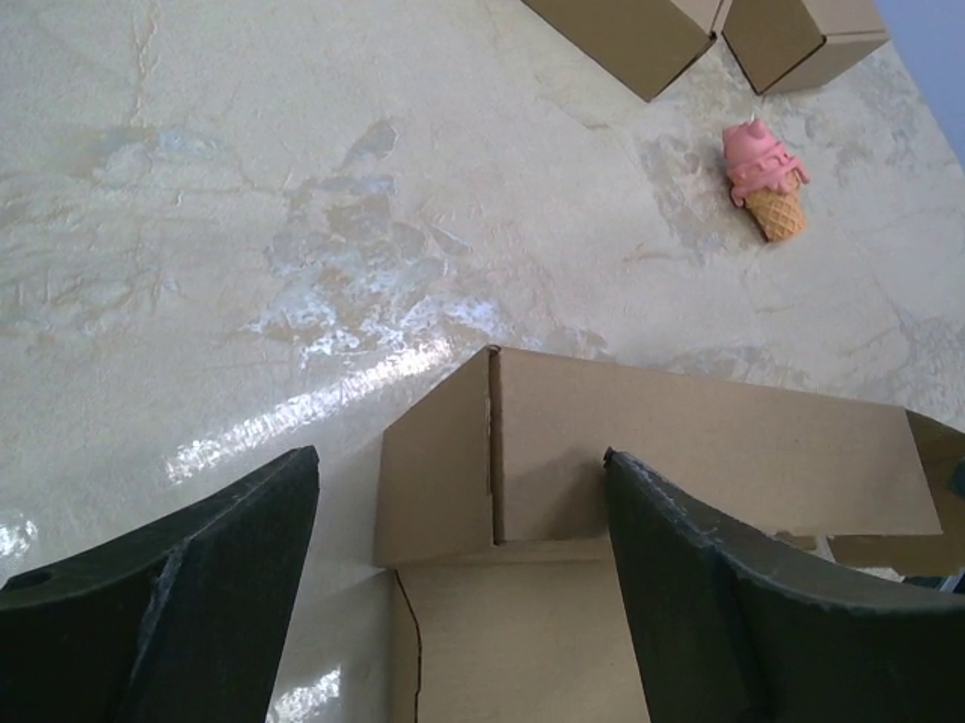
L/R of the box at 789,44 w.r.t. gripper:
right
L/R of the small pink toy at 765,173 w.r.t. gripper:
right
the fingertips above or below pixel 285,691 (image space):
above
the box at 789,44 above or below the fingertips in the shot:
above
